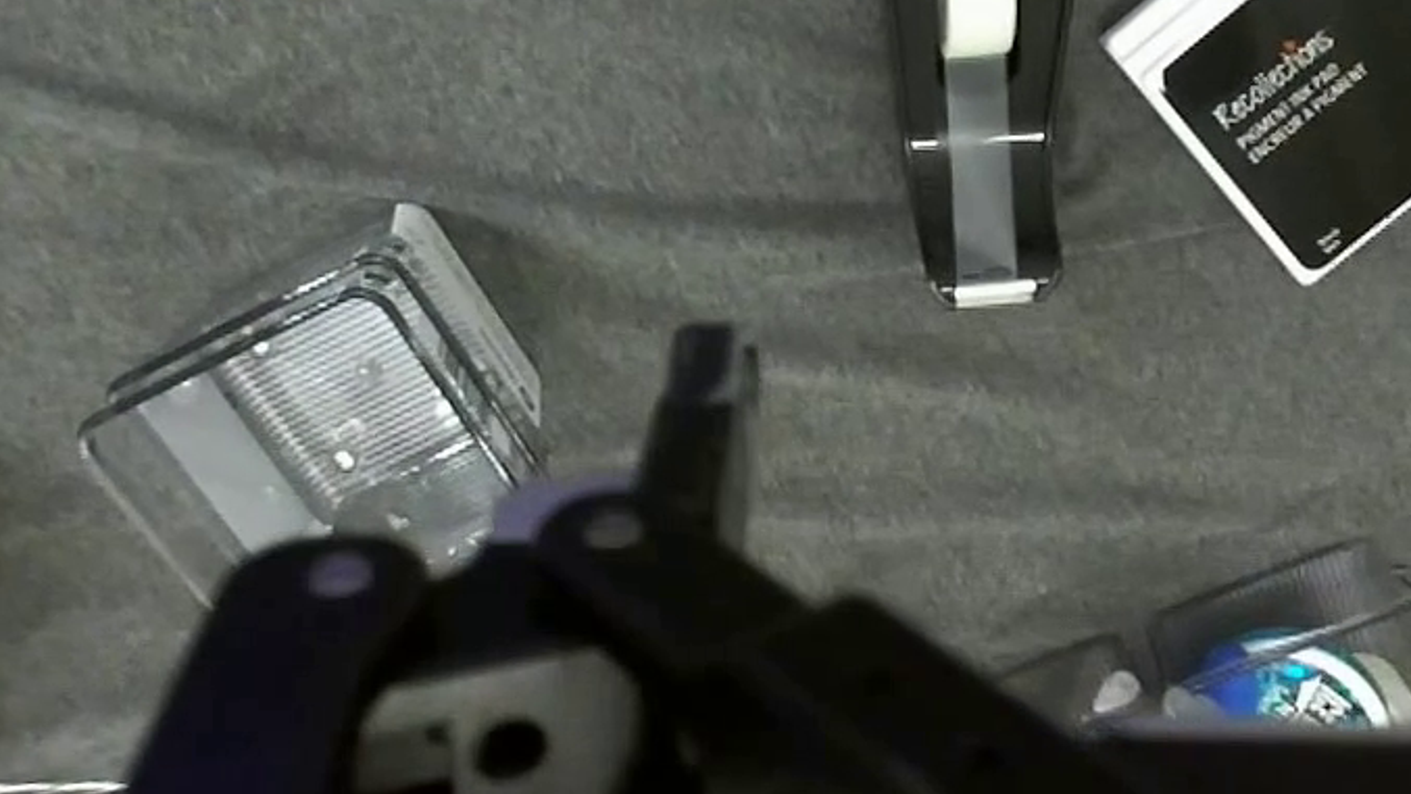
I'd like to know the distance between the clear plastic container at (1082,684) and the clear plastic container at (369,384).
30.9 cm
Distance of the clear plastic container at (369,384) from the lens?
52.6 cm
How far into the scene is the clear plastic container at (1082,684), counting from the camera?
62.9 cm
